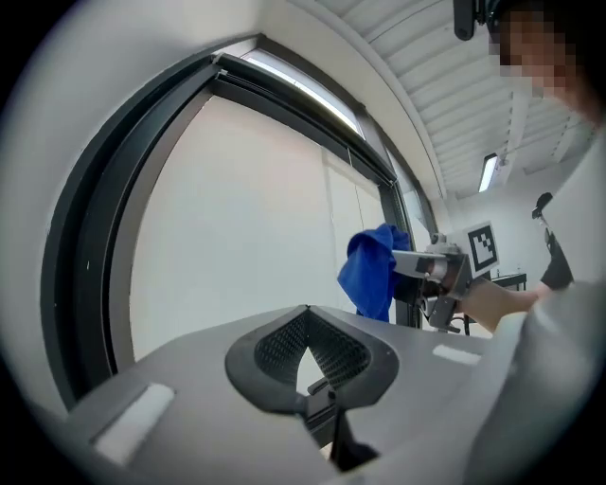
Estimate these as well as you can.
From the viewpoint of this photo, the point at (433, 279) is 6.0 in away.
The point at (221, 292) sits 8.2 in from the camera.
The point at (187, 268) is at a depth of 7.2 in.
